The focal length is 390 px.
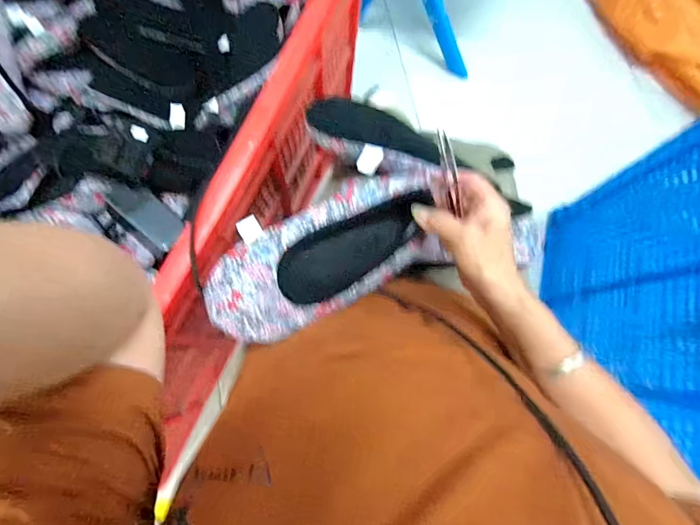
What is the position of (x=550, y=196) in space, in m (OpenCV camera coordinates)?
(0.687, -0.230, 1.387)

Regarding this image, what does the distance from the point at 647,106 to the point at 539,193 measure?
1.214 feet

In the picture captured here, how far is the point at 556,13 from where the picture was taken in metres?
1.233

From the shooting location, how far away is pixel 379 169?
47.0cm

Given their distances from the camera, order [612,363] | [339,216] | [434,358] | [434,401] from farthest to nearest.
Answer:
[612,363], [339,216], [434,358], [434,401]

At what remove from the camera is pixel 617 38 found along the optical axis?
1.183 metres

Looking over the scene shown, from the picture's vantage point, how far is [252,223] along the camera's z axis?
387 mm

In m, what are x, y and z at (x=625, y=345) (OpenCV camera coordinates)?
(0.447, 0.134, 0.672)

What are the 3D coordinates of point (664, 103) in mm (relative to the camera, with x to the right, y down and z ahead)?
(869, -443, 1125)

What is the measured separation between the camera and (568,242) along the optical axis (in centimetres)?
88.9

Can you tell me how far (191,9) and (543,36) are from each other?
1.108 m

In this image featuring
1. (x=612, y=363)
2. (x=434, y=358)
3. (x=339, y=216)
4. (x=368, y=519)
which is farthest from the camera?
(x=612, y=363)

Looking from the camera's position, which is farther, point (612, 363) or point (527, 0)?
point (527, 0)

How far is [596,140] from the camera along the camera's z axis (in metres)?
1.268

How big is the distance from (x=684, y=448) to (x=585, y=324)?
0.870 ft

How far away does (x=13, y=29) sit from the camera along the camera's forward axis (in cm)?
63.9

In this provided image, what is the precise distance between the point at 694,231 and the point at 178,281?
707 mm

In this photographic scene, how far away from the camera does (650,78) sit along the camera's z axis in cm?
113.7

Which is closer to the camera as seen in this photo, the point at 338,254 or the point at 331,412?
the point at 331,412

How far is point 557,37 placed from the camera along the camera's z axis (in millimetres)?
1256

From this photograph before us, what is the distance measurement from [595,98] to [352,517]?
1448 millimetres

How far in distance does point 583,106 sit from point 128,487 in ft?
4.955

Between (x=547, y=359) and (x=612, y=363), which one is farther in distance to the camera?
(x=612, y=363)
